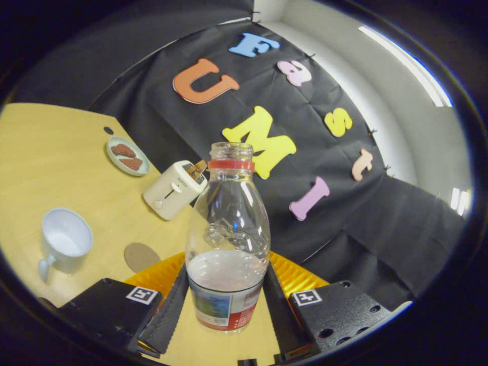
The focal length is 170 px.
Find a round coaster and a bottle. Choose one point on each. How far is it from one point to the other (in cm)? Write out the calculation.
Round coaster: pixel (140, 255), depth ≈ 31.7 cm
Bottle: pixel (228, 235), depth ≈ 9.5 cm
Gap across the image ≈ 24.8 cm
Depth gap = 31.7 − 9.5 = 22.2 cm
Total distance = √(gap across the image² + depth gap²) = √(24.8² + 22.2²) = 33.3 cm
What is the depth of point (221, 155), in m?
0.104
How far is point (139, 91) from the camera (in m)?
0.657
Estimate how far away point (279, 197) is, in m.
0.894
